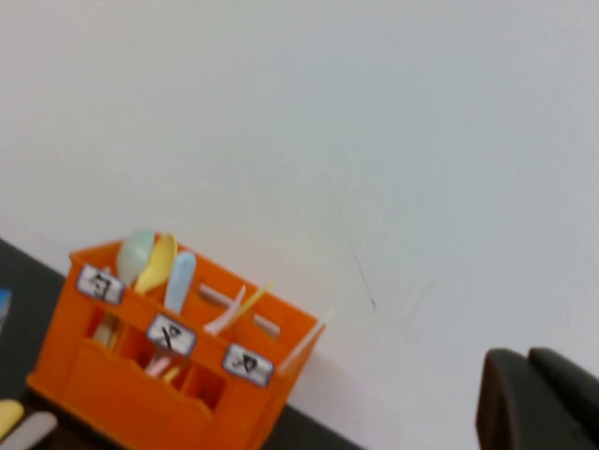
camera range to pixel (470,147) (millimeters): 542
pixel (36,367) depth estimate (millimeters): 499
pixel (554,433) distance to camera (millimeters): 84
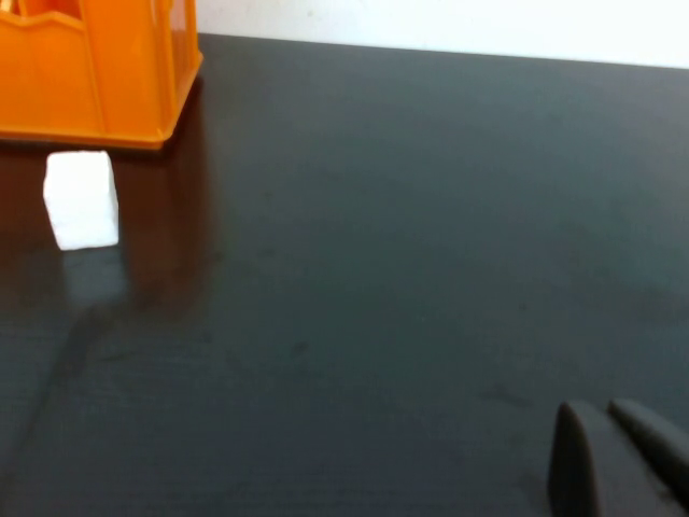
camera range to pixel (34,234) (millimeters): 325
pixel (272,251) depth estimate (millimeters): 333
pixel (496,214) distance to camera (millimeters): 377
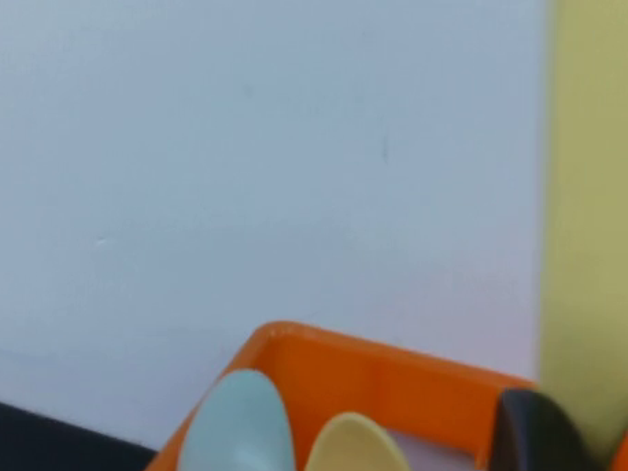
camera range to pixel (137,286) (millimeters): 369
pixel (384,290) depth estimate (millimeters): 325
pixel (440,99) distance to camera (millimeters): 285
